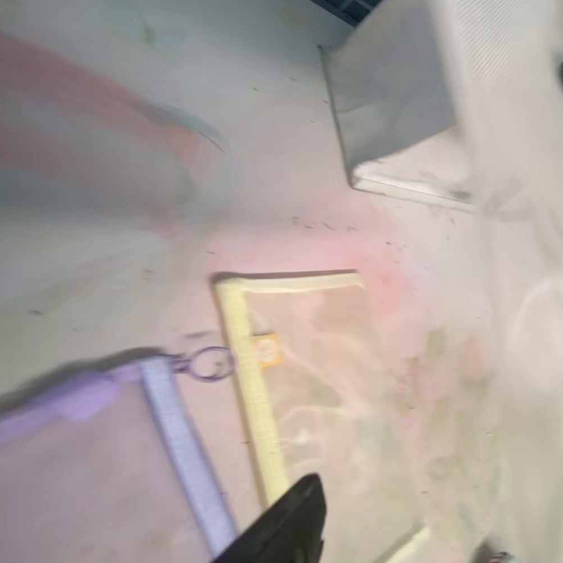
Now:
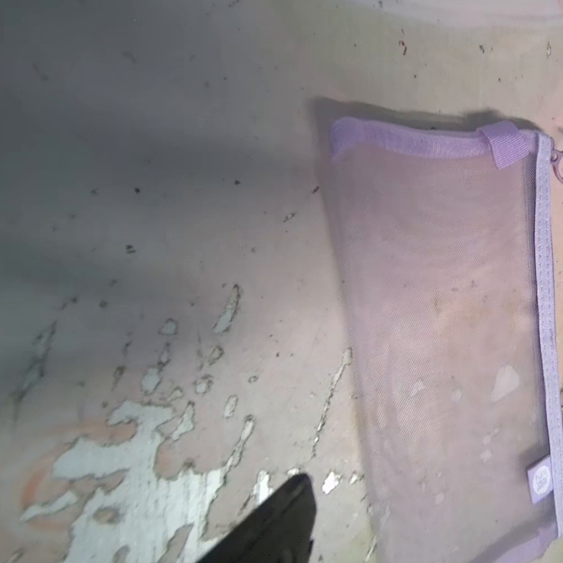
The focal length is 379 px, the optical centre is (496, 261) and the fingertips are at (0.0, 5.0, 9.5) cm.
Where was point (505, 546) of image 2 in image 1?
out of view
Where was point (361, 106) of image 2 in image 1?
out of view
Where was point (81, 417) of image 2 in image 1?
out of view
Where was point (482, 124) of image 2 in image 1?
[43, 390]
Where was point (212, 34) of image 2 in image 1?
out of view
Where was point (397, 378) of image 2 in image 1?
out of view
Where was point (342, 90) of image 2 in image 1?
out of view
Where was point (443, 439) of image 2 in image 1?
out of view
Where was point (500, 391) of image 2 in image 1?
out of view
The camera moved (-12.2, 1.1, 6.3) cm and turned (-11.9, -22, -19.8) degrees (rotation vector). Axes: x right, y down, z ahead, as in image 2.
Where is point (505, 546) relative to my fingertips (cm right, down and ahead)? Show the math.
Same point in image 1: out of view, so can't triangulate
Depth by eye ≈ 22.0 cm
Right of the camera ≈ 0.6 cm
Down from the camera ≈ 15.5 cm
From the fingertips = (right, down, depth) - fingertips = (0.6, 15.5, 22.0) - (0.0, 5.0, 9.5) = (0.6, 10.5, 12.5) cm
Is that point where the fingertips would close? no
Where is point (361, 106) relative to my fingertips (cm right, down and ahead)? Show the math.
Same point in image 1: out of view, so can't triangulate
Depth by eye ≈ 15.2 cm
Right of the camera ≈ -5.5 cm
Down from the camera ≈ -5.8 cm
From the fingertips = (right, down, depth) - fingertips = (-5.5, -5.8, 15.2) - (0.0, 5.0, 9.5) = (-5.5, -10.8, 5.7) cm
Is that point where the fingertips would close? no
